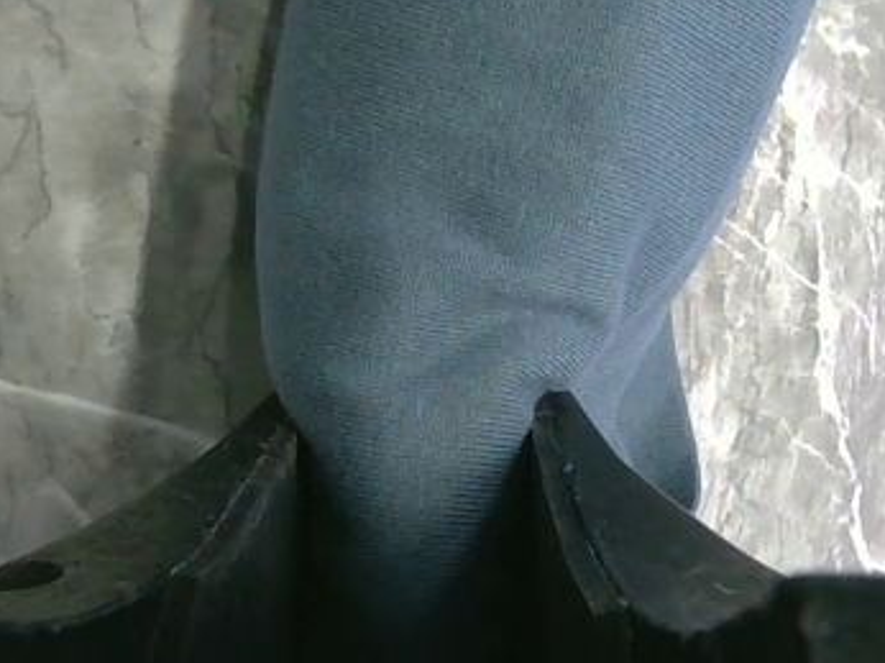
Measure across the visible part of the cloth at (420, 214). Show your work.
Physical span ≈ 6.2 cm
Opposite edges: (261, 167), (675, 291)
Apparent span = sqrt((675 - 261)^2 + (291 - 167)^2) = 432 px
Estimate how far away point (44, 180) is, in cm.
13.3
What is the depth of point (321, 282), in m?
0.12
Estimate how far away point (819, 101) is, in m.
0.22
